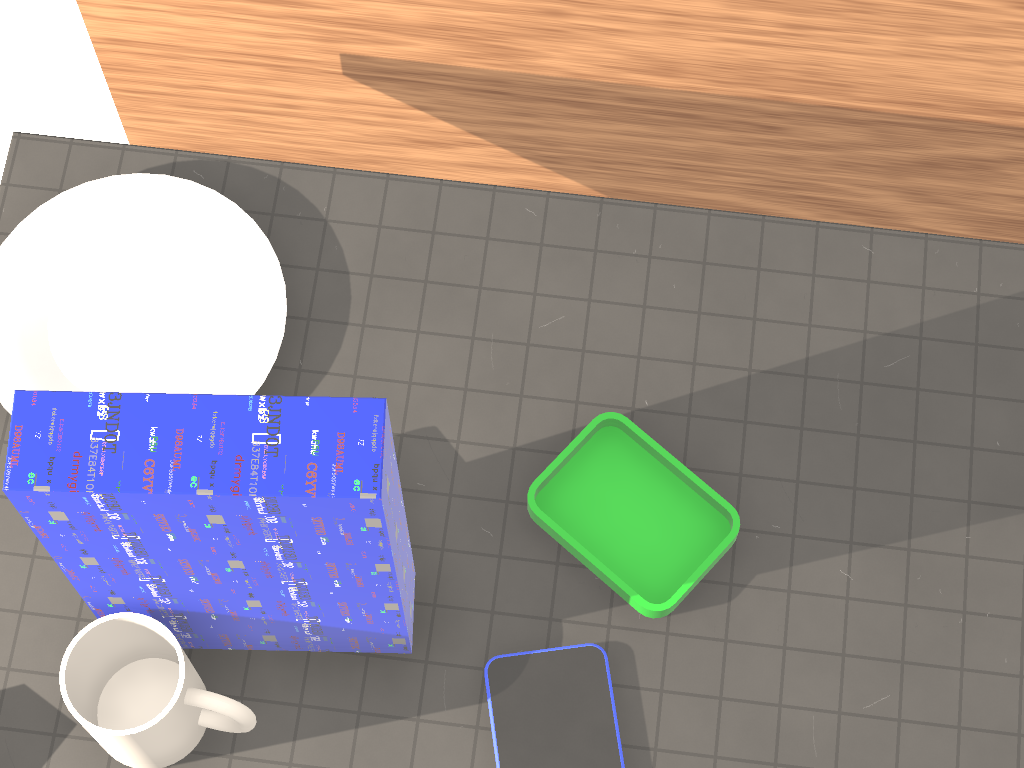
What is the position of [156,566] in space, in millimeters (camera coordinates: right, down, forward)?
(-186, 96, 1063)

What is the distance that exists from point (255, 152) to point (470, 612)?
603mm

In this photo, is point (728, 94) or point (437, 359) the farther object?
point (728, 94)

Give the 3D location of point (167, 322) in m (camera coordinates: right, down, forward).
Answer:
(-0.221, -0.039, 1.302)

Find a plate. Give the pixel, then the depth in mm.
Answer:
(139, 292), 1310 mm

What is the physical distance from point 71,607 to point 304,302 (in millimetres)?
244

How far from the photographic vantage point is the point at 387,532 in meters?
0.998

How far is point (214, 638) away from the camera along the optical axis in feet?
3.944

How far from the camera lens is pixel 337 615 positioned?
1147 mm

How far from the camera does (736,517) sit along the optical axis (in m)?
1.239

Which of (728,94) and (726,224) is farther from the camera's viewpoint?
(728,94)

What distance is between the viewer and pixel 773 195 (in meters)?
1.655

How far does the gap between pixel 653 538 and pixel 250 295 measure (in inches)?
11.85

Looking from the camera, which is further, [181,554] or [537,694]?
[537,694]

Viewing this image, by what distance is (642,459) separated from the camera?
1.268 m

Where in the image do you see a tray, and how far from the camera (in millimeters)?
[633,514], 1255 millimeters

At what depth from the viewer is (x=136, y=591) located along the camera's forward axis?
111.0 cm

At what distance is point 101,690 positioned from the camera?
121.1 cm

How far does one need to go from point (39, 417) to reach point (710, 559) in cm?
44.5
